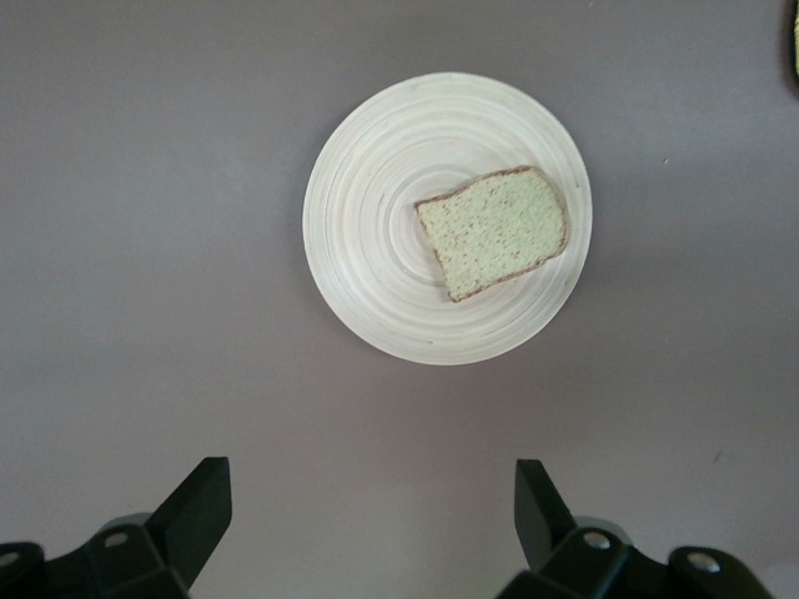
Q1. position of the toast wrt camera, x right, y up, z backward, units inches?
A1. (3.8, 3.0, -20.1)

